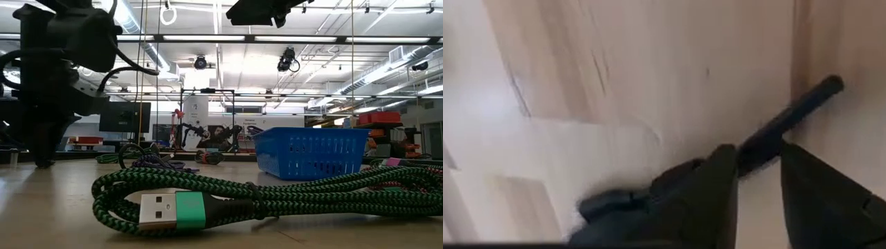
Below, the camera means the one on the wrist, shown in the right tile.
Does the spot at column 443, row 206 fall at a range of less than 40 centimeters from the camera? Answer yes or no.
Yes.

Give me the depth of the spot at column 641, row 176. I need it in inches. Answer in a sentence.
The depth of the spot at column 641, row 176 is 6.0 inches.

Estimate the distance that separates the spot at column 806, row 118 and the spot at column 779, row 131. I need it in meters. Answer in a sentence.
In the real scene, the spot at column 806, row 118 and the spot at column 779, row 131 are separated by 0.009 meters, point to point.

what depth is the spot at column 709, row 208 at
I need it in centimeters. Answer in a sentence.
From where the picture was taken, the spot at column 709, row 208 is about 7.0 centimeters away.

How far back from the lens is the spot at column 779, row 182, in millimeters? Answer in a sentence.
The camera sees the spot at column 779, row 182 at a depth of 132 millimeters.

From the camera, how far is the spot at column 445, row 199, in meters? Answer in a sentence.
The spot at column 445, row 199 lies at roughly 0.199 meters from the camera.

